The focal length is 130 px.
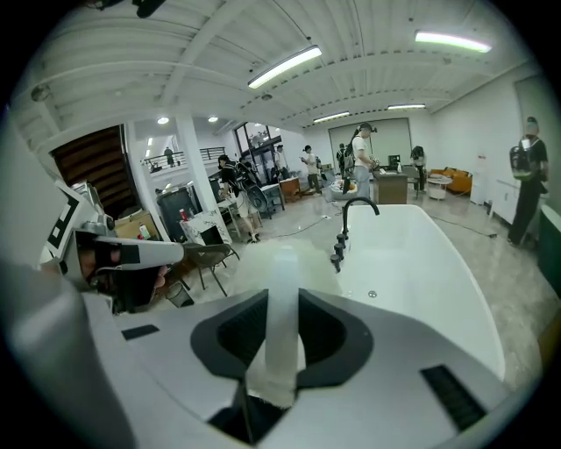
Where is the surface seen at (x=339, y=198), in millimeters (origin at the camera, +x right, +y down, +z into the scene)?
(1471, -711, 3334)

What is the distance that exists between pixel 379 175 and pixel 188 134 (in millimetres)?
3156

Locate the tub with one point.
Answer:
[429,255]

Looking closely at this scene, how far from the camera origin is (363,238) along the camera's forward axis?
49.57 inches

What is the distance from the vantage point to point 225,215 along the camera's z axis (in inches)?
107.53

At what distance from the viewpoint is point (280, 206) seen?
4.140 m

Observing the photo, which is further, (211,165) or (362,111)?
(211,165)

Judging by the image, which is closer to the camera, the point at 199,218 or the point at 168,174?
the point at 199,218

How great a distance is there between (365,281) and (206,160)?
32.842 ft

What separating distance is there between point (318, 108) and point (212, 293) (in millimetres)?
5256

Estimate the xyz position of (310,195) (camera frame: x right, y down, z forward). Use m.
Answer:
(0.955, -1.093, 4.668)

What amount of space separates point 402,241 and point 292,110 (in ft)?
14.368

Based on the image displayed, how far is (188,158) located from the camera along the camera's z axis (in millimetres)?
1802

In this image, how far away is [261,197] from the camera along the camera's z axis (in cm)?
219.7

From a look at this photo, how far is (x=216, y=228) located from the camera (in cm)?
183.3

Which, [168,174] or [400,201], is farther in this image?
[168,174]

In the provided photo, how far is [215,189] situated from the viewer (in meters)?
2.569

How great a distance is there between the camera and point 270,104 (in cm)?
270.2
